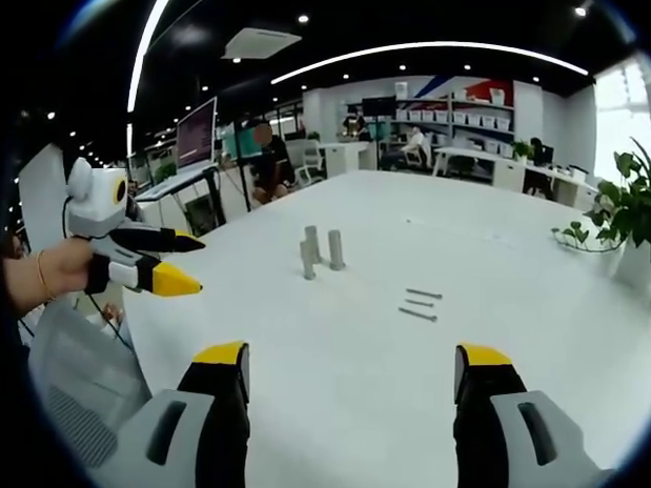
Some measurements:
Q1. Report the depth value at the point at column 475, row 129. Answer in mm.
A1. 3576 millimetres

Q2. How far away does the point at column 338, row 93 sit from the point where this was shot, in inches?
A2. 199.8 inches

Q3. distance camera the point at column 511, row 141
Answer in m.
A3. 3.135 metres

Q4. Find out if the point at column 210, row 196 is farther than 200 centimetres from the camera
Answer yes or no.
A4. No

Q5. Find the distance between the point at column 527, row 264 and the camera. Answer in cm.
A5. 29.3 centimetres

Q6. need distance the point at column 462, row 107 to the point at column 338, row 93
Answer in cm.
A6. 325.0 centimetres

